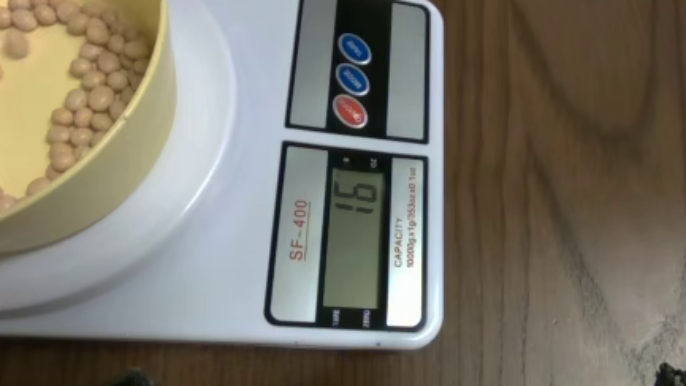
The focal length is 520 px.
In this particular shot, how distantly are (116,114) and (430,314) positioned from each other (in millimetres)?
123

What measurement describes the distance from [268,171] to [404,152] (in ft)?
0.172

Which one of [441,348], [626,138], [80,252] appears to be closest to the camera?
[80,252]

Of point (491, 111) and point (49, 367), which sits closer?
point (49, 367)

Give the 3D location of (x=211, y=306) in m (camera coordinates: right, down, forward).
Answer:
(-0.043, 0.038, 0.175)

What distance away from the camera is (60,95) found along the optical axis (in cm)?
18.5

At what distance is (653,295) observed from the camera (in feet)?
0.633

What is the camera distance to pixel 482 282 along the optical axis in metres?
0.198

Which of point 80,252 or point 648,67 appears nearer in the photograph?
point 80,252

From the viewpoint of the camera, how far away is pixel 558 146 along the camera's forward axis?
0.220 metres

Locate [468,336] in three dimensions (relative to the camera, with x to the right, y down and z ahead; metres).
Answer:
(0.048, 0.055, 0.190)

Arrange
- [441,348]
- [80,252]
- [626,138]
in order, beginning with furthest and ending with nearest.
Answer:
1. [626,138]
2. [441,348]
3. [80,252]

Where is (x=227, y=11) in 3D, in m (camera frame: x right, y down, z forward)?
(-0.046, -0.073, 0.220)

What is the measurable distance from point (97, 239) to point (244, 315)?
0.050 meters

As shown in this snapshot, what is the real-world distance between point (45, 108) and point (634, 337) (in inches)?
8.98

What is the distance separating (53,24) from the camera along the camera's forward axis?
0.196 meters

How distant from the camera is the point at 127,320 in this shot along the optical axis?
0.174m

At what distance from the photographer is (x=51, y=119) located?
18.2 centimetres

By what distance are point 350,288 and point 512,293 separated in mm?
66

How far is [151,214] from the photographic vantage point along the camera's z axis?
172mm

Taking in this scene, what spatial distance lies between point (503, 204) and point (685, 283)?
0.082 m

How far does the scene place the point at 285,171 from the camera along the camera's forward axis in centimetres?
19.4

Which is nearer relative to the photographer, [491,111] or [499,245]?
[499,245]
